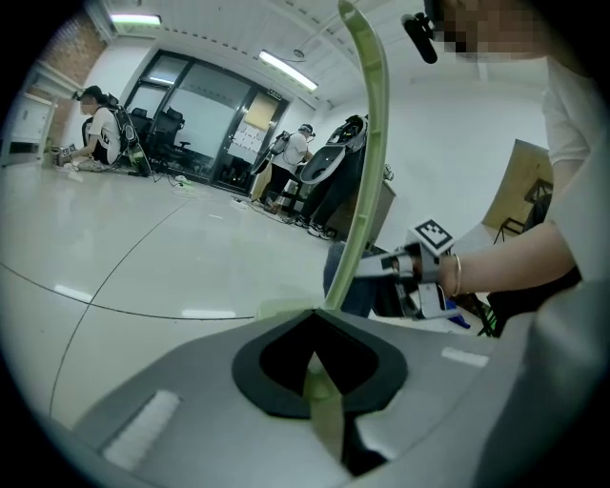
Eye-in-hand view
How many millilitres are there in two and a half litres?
There are 2,500 millilitres in two and a half litres.
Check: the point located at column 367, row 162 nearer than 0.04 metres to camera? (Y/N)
N
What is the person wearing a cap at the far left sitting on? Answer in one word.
Floor
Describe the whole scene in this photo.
A wide fisheye view shows a bright indoor room with a shiny pale floor, white walls and ceiling lights. A person close by on the right has an arm near a device with a black-and-white square marker, and other people are working further back. A long green curved piece rises in the middle, above a grey surface with a dark opening.
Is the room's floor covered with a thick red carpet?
No, it isn't.
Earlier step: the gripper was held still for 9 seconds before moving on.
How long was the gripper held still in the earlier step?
It was held still for 9 seconds.
